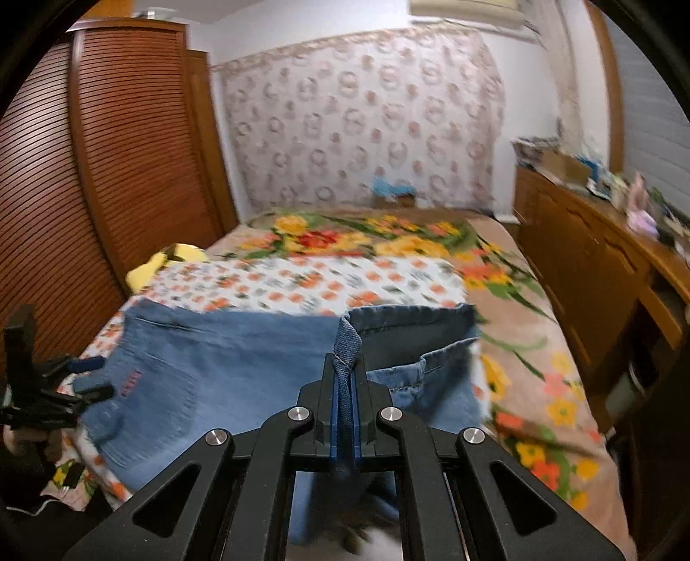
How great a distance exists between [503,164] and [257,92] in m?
1.883

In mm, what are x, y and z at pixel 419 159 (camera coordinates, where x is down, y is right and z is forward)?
(-927, 532, 1709)

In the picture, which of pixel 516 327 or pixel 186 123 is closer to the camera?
pixel 516 327

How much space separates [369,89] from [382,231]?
3.823ft

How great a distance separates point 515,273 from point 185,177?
4.897 feet

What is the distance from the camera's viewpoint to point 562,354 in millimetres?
501

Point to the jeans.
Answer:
[224, 358]

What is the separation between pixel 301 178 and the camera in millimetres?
1929

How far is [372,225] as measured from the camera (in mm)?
1201

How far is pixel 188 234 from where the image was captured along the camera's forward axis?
1170 mm

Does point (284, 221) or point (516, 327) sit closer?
point (516, 327)

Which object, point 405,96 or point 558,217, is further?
point 405,96

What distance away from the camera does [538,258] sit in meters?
1.396

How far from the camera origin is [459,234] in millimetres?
1064

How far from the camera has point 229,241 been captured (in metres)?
1.167

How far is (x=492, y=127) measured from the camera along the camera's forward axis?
1.455 metres

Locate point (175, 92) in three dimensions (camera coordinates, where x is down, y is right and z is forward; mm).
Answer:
(-1018, -856, 924)

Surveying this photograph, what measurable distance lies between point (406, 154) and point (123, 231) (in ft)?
5.694
